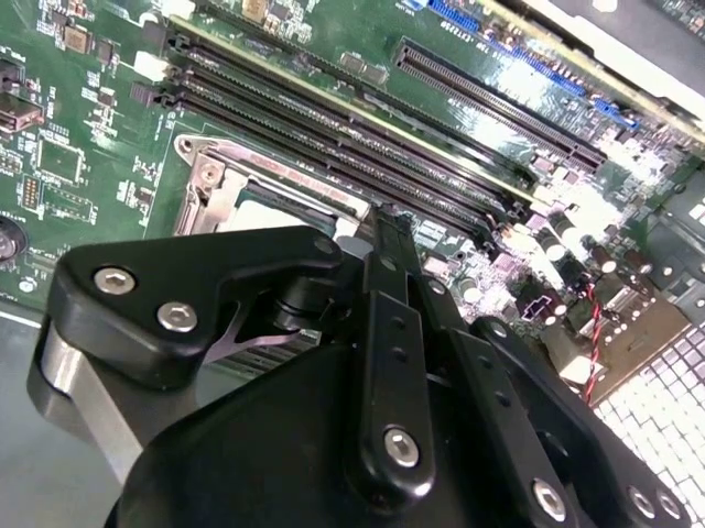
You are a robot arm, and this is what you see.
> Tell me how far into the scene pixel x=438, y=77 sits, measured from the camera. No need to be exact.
6 inches
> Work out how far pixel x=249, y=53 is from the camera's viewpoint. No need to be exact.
6 inches
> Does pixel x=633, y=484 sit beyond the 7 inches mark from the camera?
No
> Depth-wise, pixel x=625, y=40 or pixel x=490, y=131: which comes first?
Pixel x=625, y=40
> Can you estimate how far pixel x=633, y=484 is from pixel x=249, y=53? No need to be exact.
6 inches
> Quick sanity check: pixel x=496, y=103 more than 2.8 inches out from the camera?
Yes
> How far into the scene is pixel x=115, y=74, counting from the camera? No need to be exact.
6 inches
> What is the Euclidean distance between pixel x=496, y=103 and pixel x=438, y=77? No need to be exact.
1 inch
